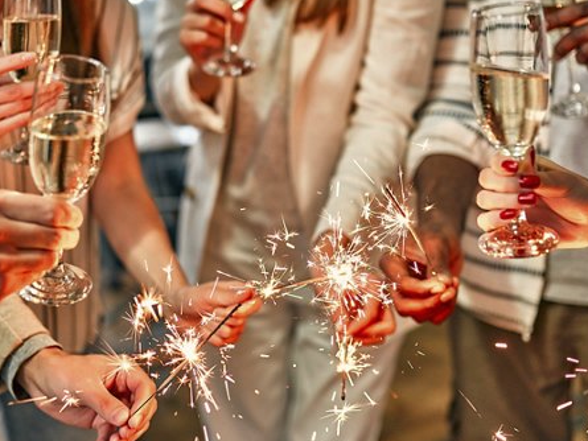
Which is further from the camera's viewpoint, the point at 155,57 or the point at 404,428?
the point at 404,428

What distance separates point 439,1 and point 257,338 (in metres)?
0.59

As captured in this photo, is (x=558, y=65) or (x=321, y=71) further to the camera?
(x=321, y=71)

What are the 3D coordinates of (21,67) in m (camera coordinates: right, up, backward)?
(-0.30, 0.17, -0.98)

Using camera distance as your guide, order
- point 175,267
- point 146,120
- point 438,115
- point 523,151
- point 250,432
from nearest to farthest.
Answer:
point 523,151 < point 175,267 < point 438,115 < point 250,432 < point 146,120

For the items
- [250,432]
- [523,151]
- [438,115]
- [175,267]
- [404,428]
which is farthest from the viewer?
[404,428]

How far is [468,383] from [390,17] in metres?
0.57

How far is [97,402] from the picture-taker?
32.7 inches

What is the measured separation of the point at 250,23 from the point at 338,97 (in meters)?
0.19

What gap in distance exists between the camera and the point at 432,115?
1.31m

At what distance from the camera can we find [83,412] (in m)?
0.86

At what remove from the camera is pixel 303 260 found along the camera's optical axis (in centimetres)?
111

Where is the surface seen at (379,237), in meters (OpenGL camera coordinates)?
(0.10, -0.02, -1.05)

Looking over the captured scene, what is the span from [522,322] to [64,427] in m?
0.66

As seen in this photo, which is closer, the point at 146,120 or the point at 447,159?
the point at 447,159

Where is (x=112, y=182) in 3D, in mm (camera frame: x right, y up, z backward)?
(-252, 52, -1217)

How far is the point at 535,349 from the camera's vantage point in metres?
1.18

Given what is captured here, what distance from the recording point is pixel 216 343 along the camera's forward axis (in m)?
0.94

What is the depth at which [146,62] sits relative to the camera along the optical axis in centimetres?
288

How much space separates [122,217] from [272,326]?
0.37 meters

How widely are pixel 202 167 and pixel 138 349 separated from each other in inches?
26.1

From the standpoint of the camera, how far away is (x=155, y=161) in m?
2.75

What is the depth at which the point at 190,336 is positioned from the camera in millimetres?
917
